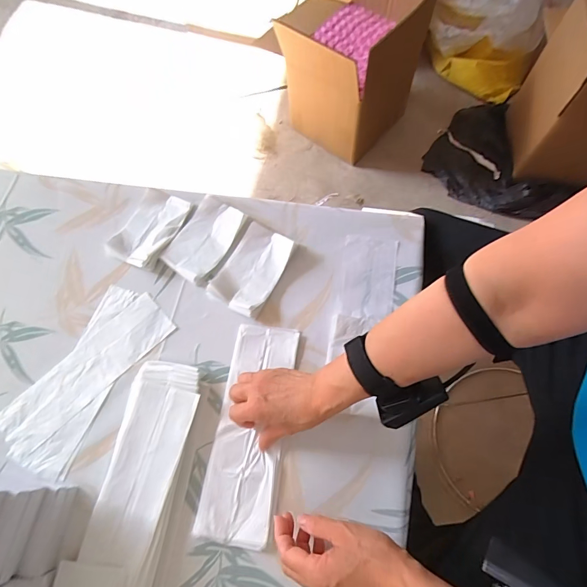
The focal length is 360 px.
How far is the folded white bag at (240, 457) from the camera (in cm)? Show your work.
Opposite edges: (278, 327), (229, 546)
Real span ≈ 27.8 cm
Apparent span = √((278 - 229)² + (546 - 327)²) = 224 px
Distance = focal length × real span / apparent span = 360 × 27.8 / 224 = 44.7 cm
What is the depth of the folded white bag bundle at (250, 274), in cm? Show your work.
Opposite edges: (281, 234), (229, 308)
Real span ≈ 13.0 cm
Apparent span = √((281 - 229)² + (308 - 234)²) = 90 px
Distance = focal length × real span / apparent span = 360 × 13.0 / 90 = 52.0 cm
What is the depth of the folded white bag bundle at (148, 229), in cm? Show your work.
Opposite edges: (176, 196), (124, 262)
Real span ≈ 12.8 cm
Apparent span = √((176 - 124)² + (262 - 196)²) = 84 px
Distance = focal length × real span / apparent span = 360 × 12.8 / 84 = 54.9 cm
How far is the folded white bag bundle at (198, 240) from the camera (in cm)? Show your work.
Opposite edges: (231, 206), (179, 274)
Real span ≈ 12.8 cm
Apparent span = √((231 - 179)² + (274 - 206)²) = 86 px
Distance = focal length × real span / apparent span = 360 × 12.8 / 86 = 53.6 cm
